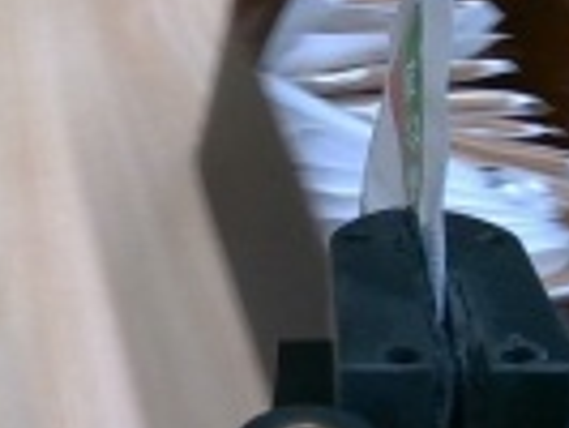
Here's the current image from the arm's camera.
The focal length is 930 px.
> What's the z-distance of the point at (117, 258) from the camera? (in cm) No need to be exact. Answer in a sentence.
The point at (117, 258) lies at roughly 26 centimetres from the camera.
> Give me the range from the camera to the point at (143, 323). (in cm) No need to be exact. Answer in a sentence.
Measured from the camera, the point at (143, 323) is 25 centimetres away.
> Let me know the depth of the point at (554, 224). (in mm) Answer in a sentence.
Along the camera's viewing axis, the point at (554, 224) is 233 millimetres out.
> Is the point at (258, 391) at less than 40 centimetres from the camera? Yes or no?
Yes.
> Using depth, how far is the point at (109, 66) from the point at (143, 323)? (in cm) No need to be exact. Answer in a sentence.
The distance from the point at (109, 66) to the point at (143, 323) is 10 centimetres.
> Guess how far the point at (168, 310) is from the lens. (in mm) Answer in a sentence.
The depth of the point at (168, 310) is 254 millimetres.
